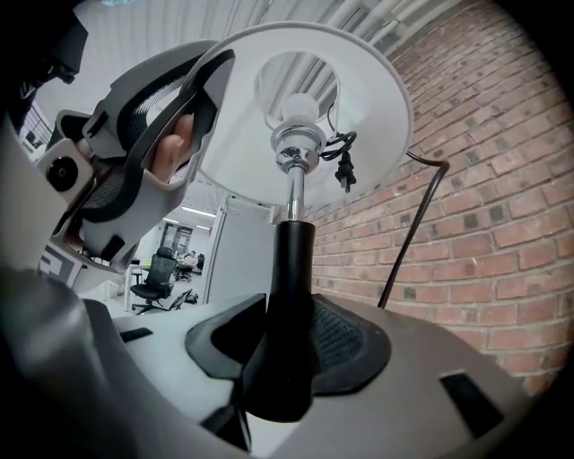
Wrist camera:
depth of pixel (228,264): 80 centimetres
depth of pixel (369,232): 50 centimetres
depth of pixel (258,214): 178 centimetres
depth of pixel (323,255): 74 centimetres
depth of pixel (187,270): 472 centimetres
